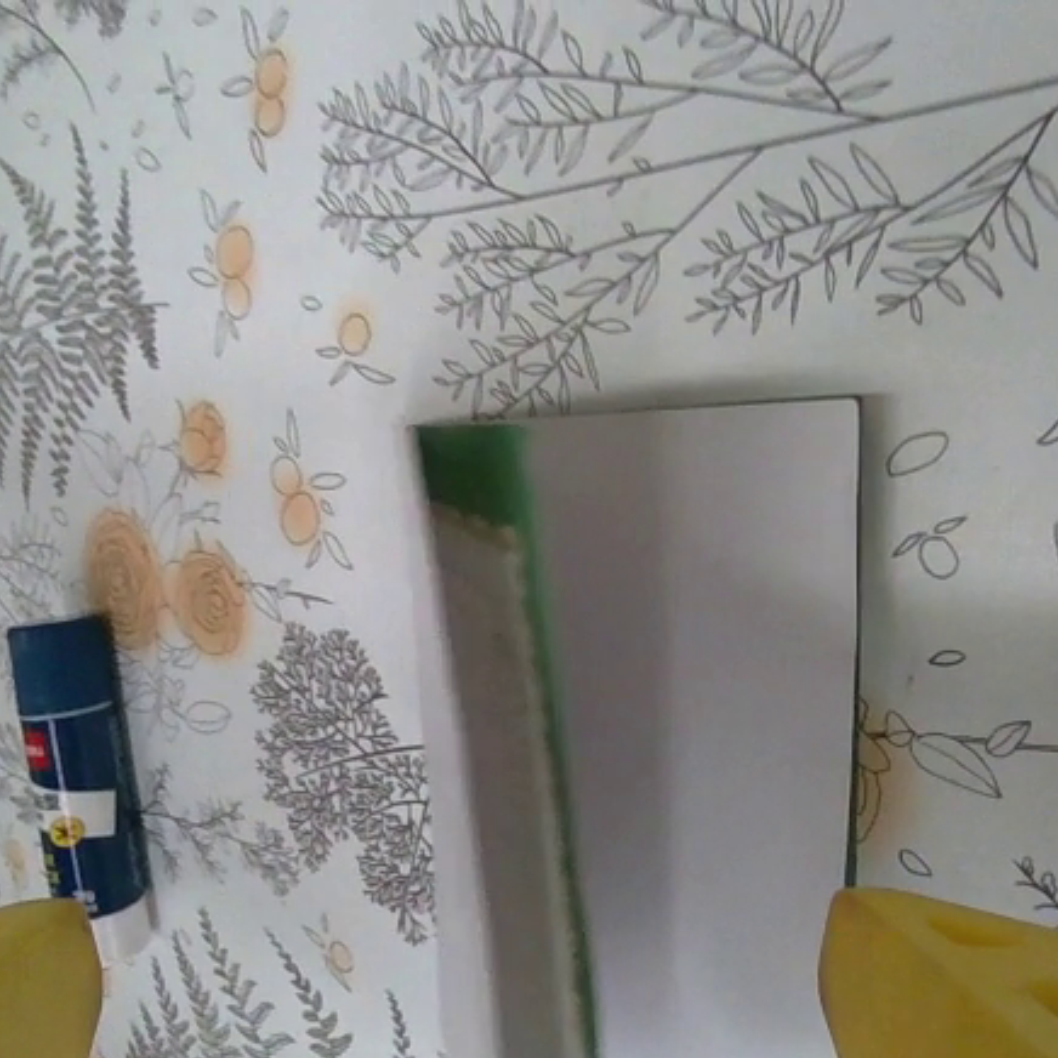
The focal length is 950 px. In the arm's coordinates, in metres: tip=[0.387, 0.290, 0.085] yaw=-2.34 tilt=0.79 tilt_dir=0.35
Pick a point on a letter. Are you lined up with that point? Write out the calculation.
Letter: at (697, 729)
Where the gripper would land if it went straight down: (762, 770)
Gap right in the picture: about -0.011 m
Gap up in the picture: about 0.004 m
Picture right, in the arm's axes = (cos(yaw), sin(yaw)) = (cos(-2.34), sin(-2.34)) = (-0.696, -0.718)
Picture up, in the arm's axes = (-sin(yaw), cos(yaw)) = (0.718, -0.696)
Move = gap right * picture right + gap up * picture up = -0.011 * (-0.696, -0.718) + 0.004 * (0.718, -0.696) = (0.011, 0.005) m
New position = tip + move = (0.387, 0.290) + (0.011, 0.005) = (0.398, 0.295) m
Distance to move = sqrt(0.011^2 + 0.005^2) = 0.012 m
Lined up (within 0.02 m)? 0.012 < 0.02, so yes
